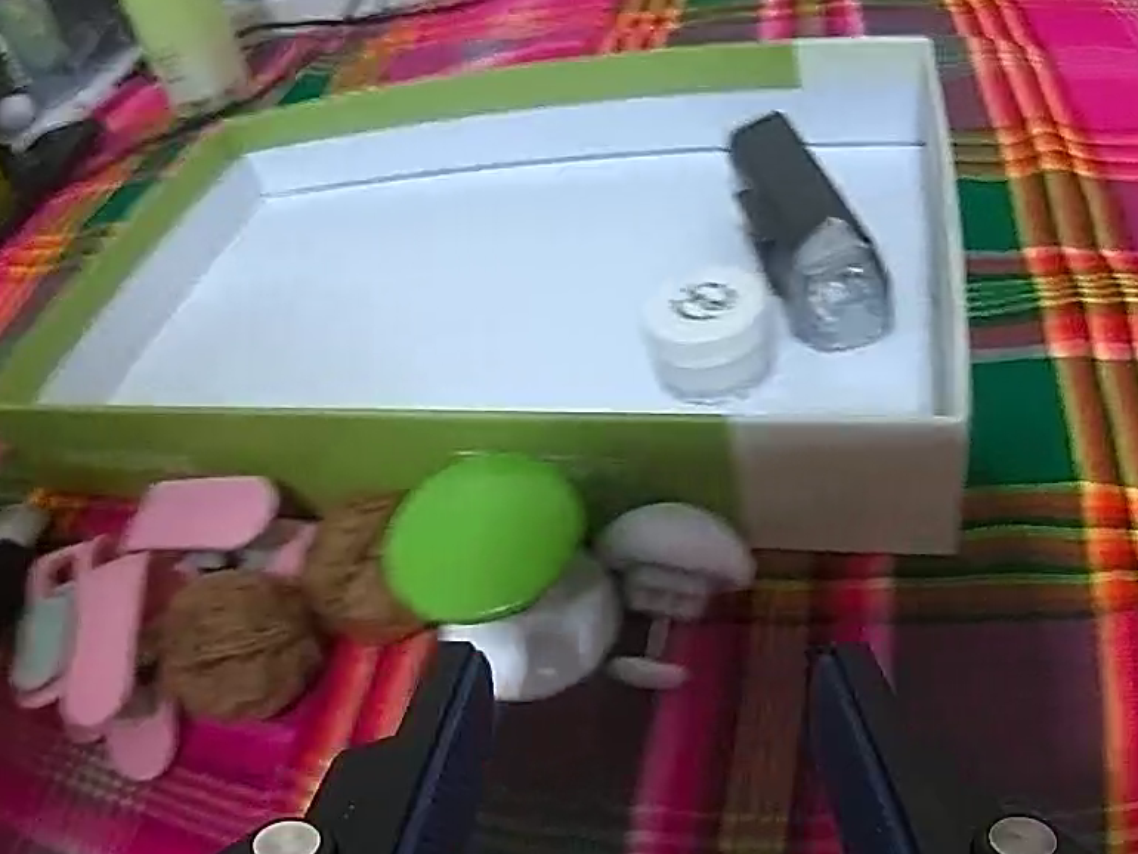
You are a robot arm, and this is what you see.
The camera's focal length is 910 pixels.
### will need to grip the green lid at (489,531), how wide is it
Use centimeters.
3.3 centimeters

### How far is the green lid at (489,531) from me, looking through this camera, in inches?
5.7 inches

